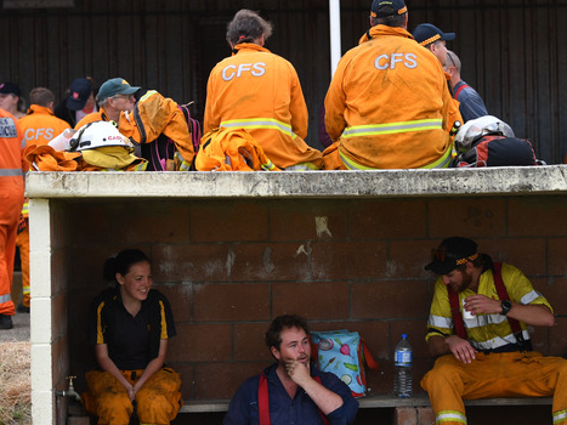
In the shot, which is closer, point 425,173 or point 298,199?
point 425,173

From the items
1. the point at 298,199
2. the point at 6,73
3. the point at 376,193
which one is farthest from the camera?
the point at 6,73

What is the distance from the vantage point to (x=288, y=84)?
6.85 m

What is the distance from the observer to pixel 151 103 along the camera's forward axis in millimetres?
6835

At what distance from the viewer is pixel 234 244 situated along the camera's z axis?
22.7 feet

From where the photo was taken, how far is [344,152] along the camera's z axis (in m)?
6.54

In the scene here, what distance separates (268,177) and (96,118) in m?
1.83

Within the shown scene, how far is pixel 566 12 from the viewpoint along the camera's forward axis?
40.7 feet

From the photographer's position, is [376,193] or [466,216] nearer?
[376,193]

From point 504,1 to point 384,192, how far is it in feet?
24.0

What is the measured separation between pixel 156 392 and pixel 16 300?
15.1ft

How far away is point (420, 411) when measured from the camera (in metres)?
6.45

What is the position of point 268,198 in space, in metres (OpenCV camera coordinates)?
(-0.09, -0.09, 6.75)

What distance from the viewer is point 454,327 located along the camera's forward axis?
265 inches

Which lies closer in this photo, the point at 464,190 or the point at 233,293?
the point at 464,190

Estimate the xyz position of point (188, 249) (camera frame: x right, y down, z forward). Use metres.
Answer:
(-0.61, 0.24, 6.89)

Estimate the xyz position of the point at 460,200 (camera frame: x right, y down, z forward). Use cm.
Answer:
(115, -7, 700)

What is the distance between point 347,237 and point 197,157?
1297mm

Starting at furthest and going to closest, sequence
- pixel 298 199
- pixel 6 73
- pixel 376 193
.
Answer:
1. pixel 6 73
2. pixel 298 199
3. pixel 376 193

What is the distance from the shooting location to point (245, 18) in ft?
23.1

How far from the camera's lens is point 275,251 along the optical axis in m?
6.95

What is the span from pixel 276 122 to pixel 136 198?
3.26 ft

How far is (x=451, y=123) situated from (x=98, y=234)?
2.38 metres
